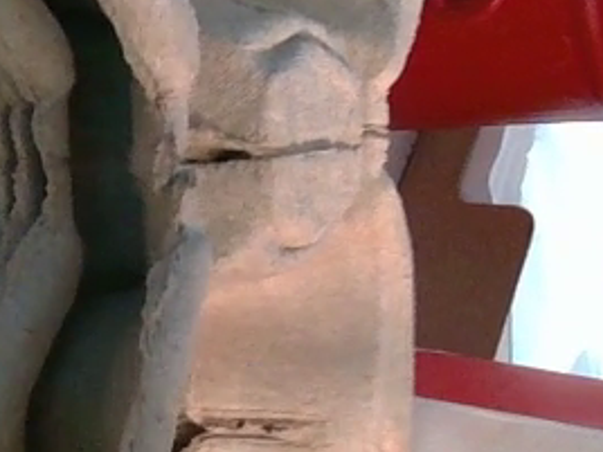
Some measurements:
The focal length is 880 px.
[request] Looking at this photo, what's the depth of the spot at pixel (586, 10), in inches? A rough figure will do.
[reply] About 9 in
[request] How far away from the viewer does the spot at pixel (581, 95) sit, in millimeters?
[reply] About 238 mm
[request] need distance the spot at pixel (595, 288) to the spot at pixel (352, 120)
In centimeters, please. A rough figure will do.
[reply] About 29 cm
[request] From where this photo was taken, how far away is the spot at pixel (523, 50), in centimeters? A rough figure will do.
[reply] About 23 cm
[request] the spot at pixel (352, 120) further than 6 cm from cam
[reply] Yep
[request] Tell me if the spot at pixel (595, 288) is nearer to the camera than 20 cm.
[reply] Nope
